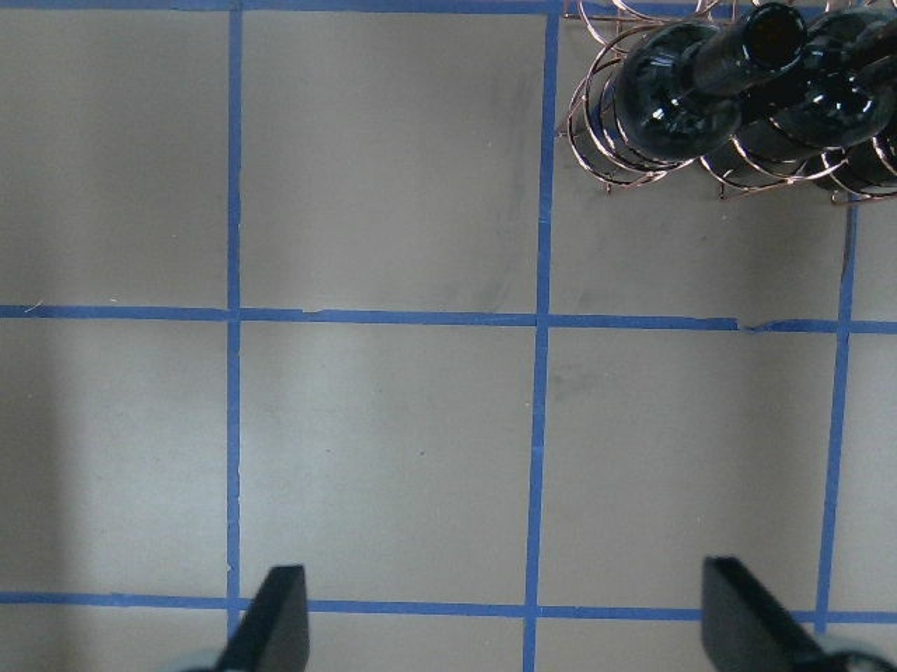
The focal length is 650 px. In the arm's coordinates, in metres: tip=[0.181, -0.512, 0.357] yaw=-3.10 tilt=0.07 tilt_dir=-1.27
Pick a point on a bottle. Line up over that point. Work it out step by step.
Bottle: pixel (670, 108)
Going straight down, the gripper lands at: (477, 397)
Offset right in the picture ≈ 0.098 m
Offset up in the picture ≈ 0.169 m
Picture right, in the arm's axes = (cos(yaw), sin(yaw)) = (cos(-3.10), sin(-3.10)) = (-0.999, -0.042)
Picture up, in the arm's axes = (-sin(yaw), cos(yaw)) = (0.042, -0.999)
Move = offset right × picture right + offset up × picture up = 0.098 × (-0.999, -0.042) + 0.169 × (0.042, -0.999) = (-0.091, -0.173) m
New position = tip + move = (0.181, -0.512) + (-0.091, -0.173) = (0.090, -0.685) m
Length of the move = √((-0.091)² + (-0.173)²) = 0.195 m
Lined up to begin with (within 0.02 m)? 0.195 ≥ 0.02, so no
